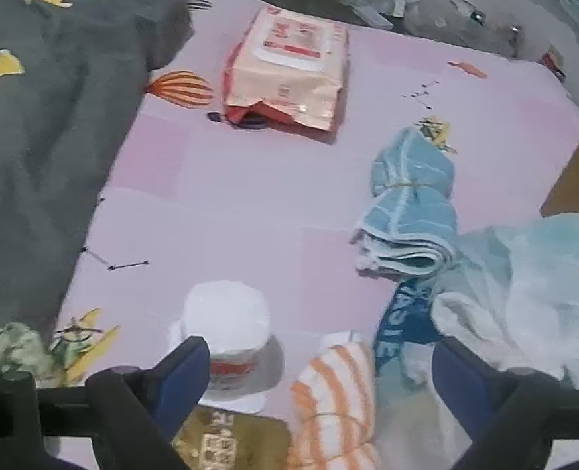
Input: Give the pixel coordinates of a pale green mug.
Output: The camera can't see the pale green mug from here.
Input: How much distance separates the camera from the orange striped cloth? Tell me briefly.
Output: Approximately 24.8 centimetres.
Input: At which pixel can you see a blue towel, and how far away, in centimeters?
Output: <409, 203>, 37.0 centimetres
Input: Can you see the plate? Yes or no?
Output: No
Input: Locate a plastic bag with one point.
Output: <542, 289>
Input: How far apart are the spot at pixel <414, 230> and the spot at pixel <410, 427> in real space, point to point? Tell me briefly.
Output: roughly 14.7 centimetres
